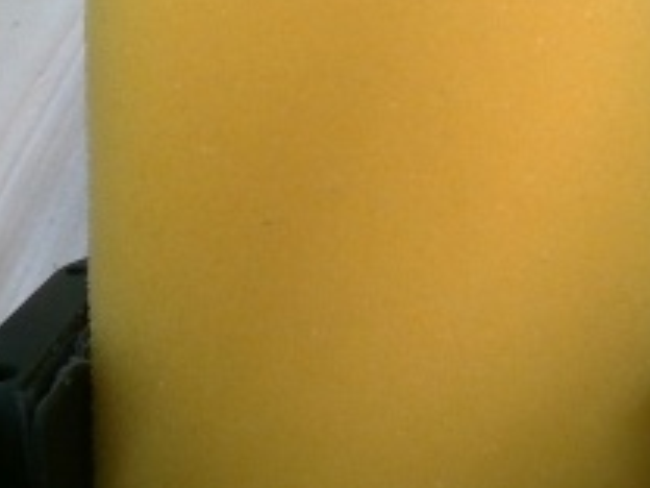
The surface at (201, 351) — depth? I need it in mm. 72
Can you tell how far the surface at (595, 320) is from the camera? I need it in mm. 72
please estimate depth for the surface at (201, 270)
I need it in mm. 71
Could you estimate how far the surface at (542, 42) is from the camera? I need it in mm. 70
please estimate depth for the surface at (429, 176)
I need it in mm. 71
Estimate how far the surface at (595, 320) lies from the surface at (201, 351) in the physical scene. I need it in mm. 42
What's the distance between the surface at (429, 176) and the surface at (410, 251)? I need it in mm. 8
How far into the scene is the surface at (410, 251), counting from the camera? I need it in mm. 71
